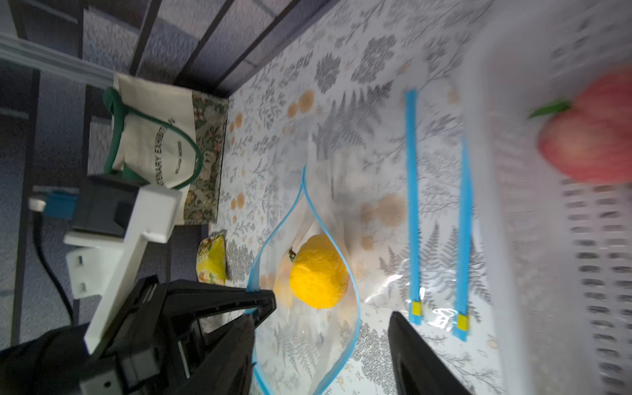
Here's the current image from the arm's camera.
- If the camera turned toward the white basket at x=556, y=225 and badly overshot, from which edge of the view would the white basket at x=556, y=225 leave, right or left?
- left
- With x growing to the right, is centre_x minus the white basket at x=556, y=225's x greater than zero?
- no
